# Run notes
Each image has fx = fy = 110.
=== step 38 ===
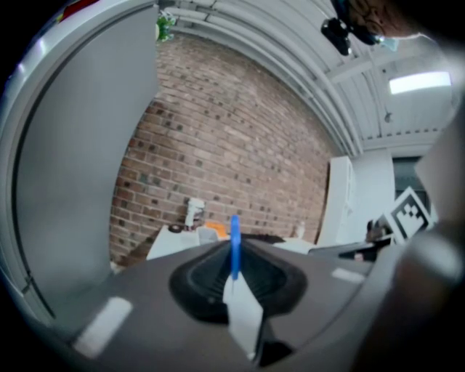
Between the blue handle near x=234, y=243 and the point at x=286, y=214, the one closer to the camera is the blue handle near x=234, y=243.
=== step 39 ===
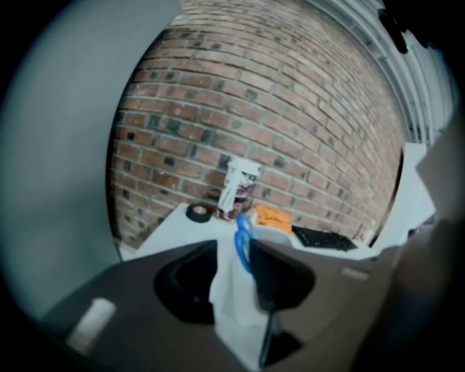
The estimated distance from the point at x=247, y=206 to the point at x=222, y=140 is 23.2 centimetres.
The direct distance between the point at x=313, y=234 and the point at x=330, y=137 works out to 40.1 centimetres.
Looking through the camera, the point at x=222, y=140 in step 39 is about 31.7 centimetres away.
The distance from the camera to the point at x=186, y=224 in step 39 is 24.4 centimetres.
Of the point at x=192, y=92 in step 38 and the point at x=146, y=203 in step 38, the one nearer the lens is the point at x=146, y=203 in step 38.
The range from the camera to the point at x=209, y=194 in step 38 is 66.0 centimetres.
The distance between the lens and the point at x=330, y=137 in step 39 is 33.0 centimetres.
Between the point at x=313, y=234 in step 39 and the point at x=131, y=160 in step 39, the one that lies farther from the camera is the point at x=313, y=234 in step 39.
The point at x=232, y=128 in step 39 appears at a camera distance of 31.0 centimetres.
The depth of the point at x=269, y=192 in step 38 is 85.1 centimetres.
